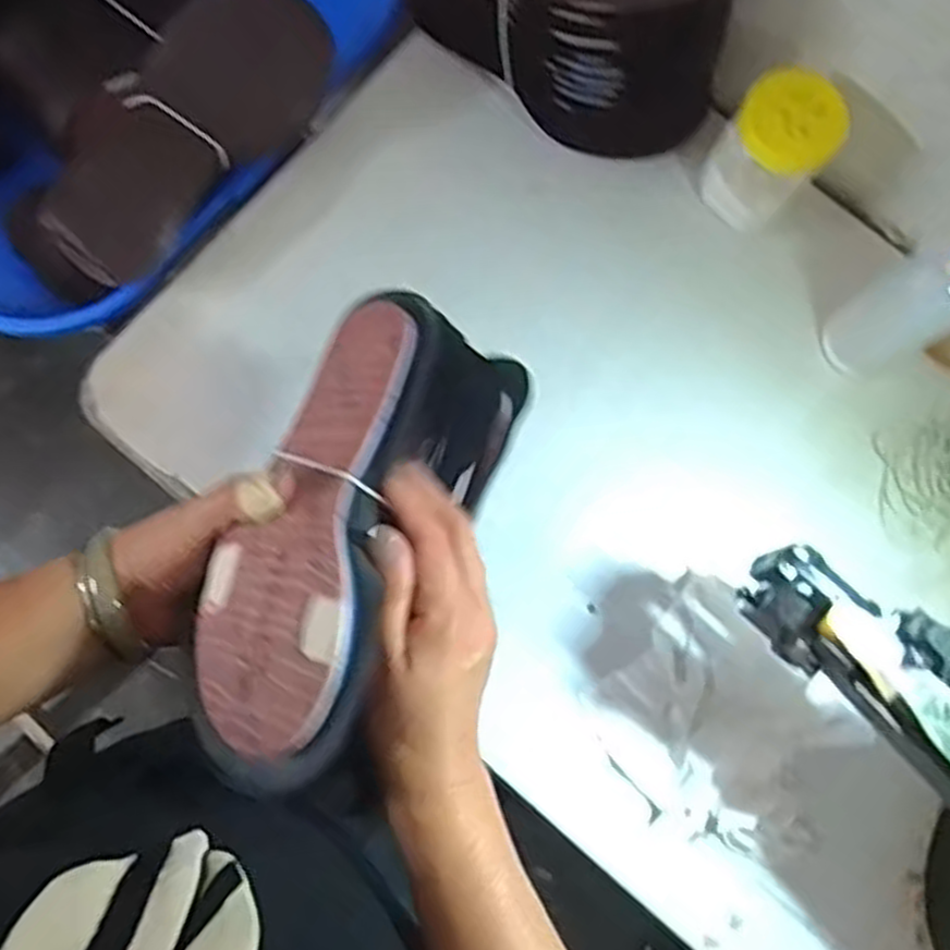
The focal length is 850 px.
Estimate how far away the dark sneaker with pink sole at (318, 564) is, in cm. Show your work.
Edges: (455, 328), (215, 766)
Actual span ≈ 25.8 cm
Apparent span = √((455 − 215)² + (766 − 328)²) = 499 px
Distance = focal length × actual span ÷ apparent span = 850 × 25.8 ÷ 499 = 43.9 cm
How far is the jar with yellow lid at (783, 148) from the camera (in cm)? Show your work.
Edges: (828, 79), (713, 211)
Actual span ≈ 13.0 cm
Apparent span = √((828 − 713)² + (211 − 79)²) = 175 px
Distance = focal length × actual span ÷ apparent span = 850 × 13.0 ÷ 175 = 63.1 cm
